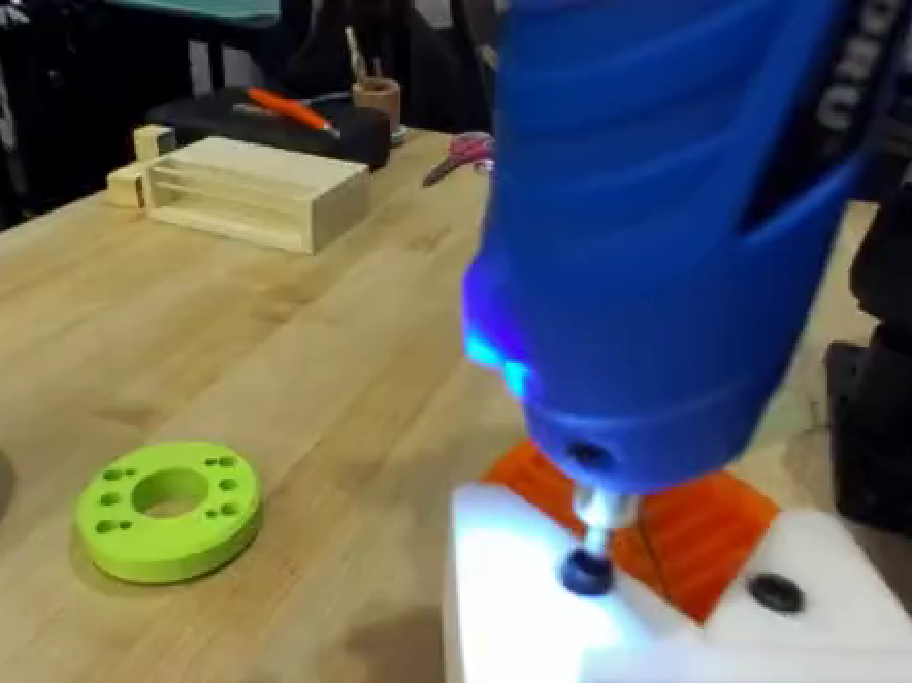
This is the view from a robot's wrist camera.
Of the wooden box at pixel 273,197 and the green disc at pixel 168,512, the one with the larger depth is the wooden box.
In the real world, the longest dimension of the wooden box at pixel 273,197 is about 21 cm.
